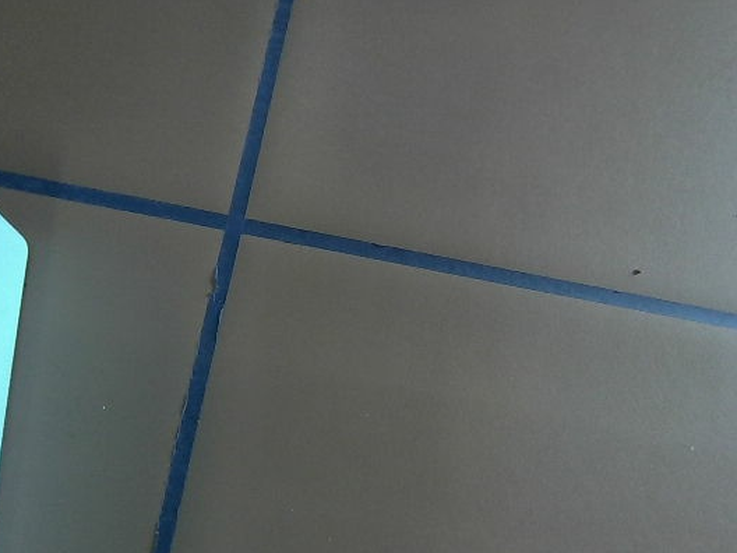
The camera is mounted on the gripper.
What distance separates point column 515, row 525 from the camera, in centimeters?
about 38.0 centimeters

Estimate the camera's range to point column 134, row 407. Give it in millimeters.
about 373 millimeters

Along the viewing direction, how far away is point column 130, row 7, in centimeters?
about 42.3 centimeters

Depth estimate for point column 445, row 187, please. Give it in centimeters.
about 42.1 centimeters

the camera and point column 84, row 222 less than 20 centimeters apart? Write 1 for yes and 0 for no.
0

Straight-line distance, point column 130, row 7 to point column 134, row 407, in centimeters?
about 25.3 centimeters

